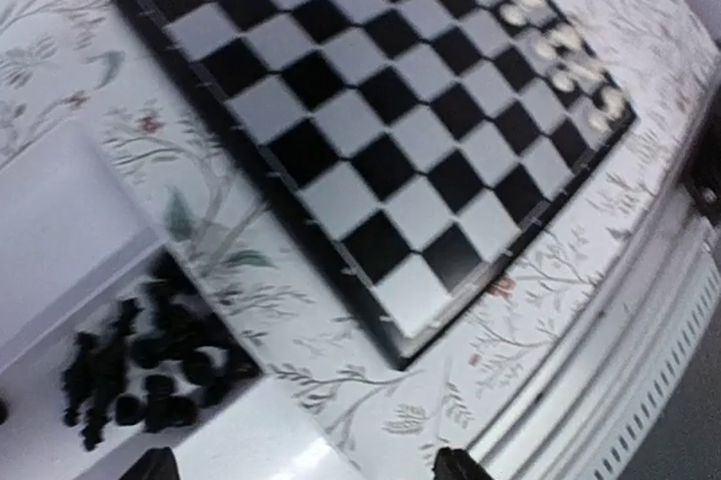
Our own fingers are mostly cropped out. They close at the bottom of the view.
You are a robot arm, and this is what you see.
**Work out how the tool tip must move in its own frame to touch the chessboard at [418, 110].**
right 0.065 m; up 0.047 m; forward 0.199 m

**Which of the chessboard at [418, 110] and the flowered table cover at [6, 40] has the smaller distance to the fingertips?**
chessboard

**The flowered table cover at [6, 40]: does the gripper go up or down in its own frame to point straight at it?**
up

